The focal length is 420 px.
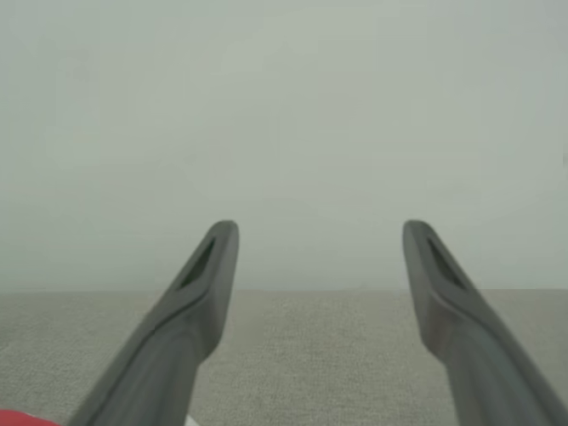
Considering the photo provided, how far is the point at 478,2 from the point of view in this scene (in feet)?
1.674

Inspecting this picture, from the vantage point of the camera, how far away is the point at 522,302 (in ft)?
1.405

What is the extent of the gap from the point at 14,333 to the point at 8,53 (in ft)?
1.408

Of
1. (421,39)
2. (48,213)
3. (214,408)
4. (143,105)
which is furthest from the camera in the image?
(48,213)

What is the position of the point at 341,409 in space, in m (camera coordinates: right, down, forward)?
(0.042, 0.143, 0.297)

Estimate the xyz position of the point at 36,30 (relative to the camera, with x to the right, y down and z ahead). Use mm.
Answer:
(-357, -264, 610)

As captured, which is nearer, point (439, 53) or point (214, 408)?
point (214, 408)

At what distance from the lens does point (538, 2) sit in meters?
0.497

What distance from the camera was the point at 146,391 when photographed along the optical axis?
67 mm

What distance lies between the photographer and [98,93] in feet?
2.053

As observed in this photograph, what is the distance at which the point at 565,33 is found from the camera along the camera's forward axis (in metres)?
0.503

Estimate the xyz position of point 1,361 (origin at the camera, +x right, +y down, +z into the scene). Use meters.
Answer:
(-0.256, 0.135, 0.386)

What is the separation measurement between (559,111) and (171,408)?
63.4cm

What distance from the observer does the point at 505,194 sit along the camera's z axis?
0.580 metres

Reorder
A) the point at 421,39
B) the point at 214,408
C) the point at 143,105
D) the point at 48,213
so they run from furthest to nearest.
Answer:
the point at 48,213 > the point at 143,105 > the point at 421,39 > the point at 214,408

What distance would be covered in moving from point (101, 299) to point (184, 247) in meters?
0.195

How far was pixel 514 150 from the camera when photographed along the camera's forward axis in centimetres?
55.8

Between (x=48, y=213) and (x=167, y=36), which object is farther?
(x=48, y=213)

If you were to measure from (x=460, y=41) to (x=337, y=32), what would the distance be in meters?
0.165

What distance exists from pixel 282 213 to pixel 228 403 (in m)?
0.361

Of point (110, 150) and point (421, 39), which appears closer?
point (421, 39)

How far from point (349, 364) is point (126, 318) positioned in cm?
24.5

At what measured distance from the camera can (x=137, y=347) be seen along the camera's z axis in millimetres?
74
